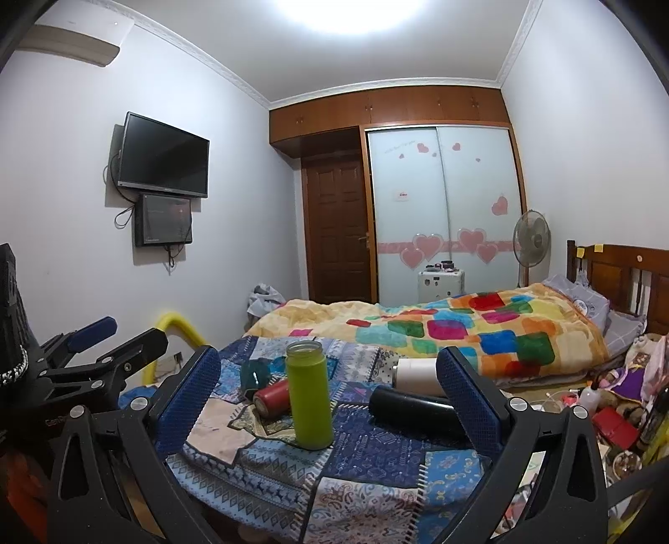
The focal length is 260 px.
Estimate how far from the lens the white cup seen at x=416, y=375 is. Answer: Somewhere near 0.47 m.
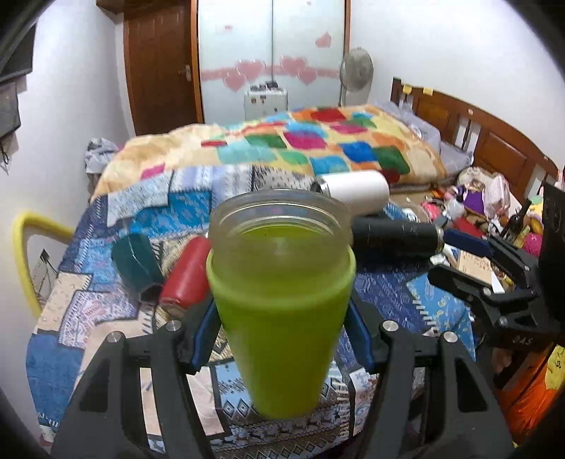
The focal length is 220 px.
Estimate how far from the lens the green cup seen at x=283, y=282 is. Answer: Somewhere near 0.07 m.
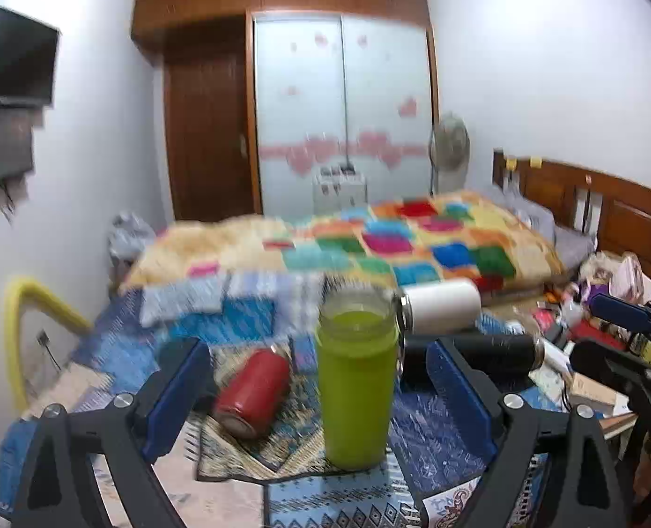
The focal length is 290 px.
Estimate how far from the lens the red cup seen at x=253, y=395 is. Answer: Somewhere near 0.28 m.
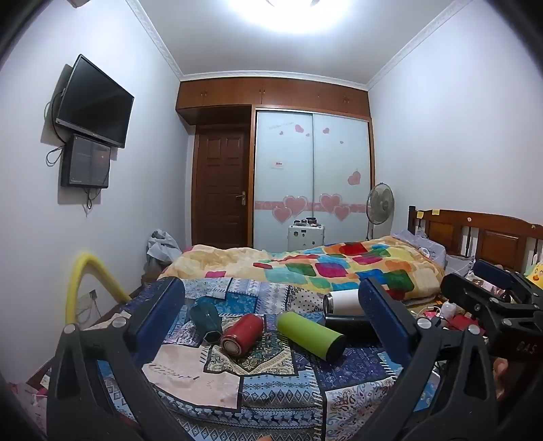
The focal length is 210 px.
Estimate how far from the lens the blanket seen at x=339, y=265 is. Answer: Somewhere near 1.08 m.
